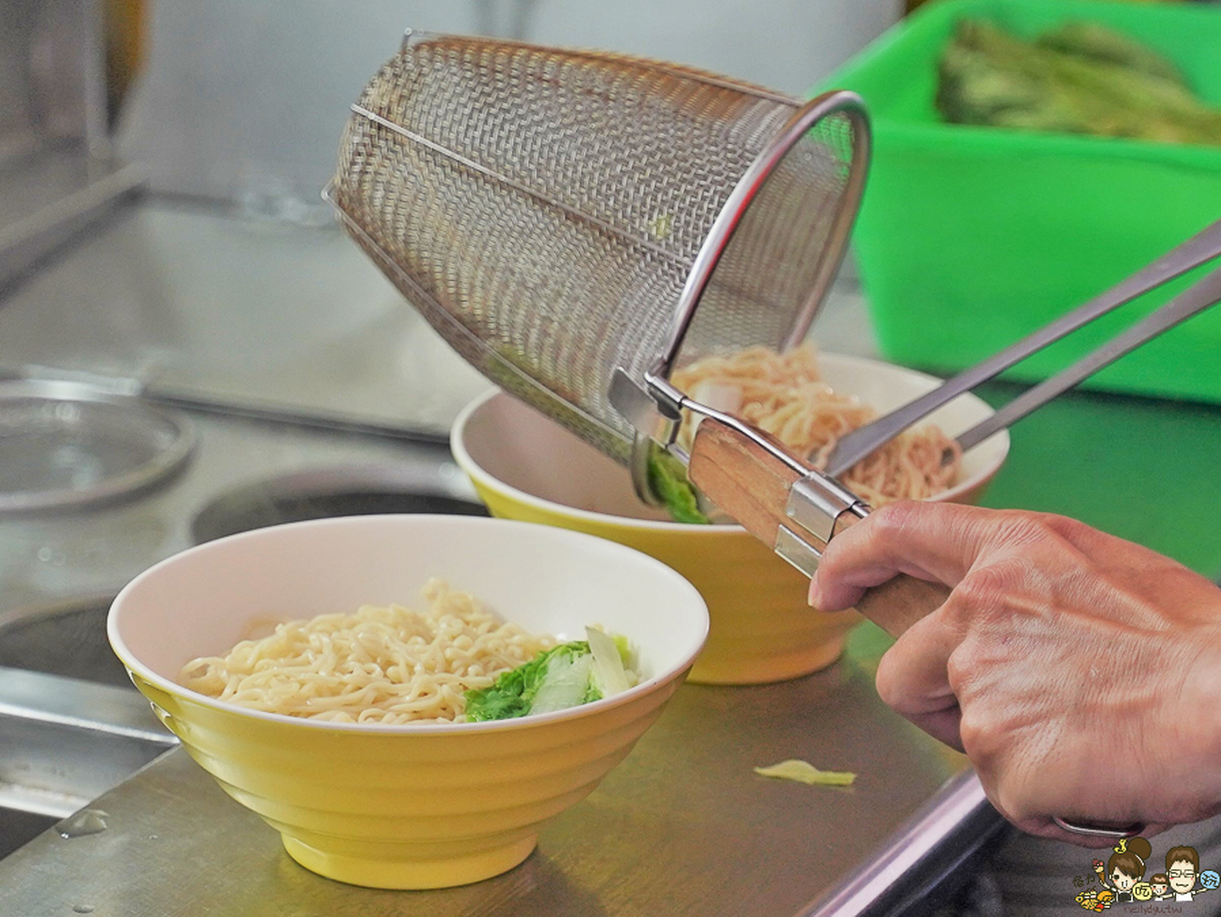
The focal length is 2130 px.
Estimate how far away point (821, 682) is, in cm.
77.6
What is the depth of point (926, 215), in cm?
104.5
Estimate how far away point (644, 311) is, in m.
0.77
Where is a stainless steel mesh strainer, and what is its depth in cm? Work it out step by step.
Location: (615, 245)
Edges: (382, 71), (936, 598)
Apparent span = sqrt((936 - 382)^2 + (598 - 71)^2) = 765 px
Actual span ≈ 28.5 cm
Depth = focal length * actual span / apparent span = 2130 * 28.5 / 765 = 79.4 cm
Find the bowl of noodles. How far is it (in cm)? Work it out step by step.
Location: (405, 682)
Edges: (132, 678), (682, 678)
Apparent span = 682 - 132 = 550 px
Actual span ≈ 16.9 cm
Depth = focal length * actual span / apparent span = 2130 * 16.9 / 550 = 65.4 cm
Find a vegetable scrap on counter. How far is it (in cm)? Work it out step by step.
Location: (807, 775)
Edges: (755, 768), (854, 780)
Apparent span = sqrt((854 - 755)^2 + (780 - 768)^2) = 100 px
Actual span ≈ 3.3 cm
Depth = focal length * actual span / apparent span = 2130 * 3.3 / 100 = 70.3 cm
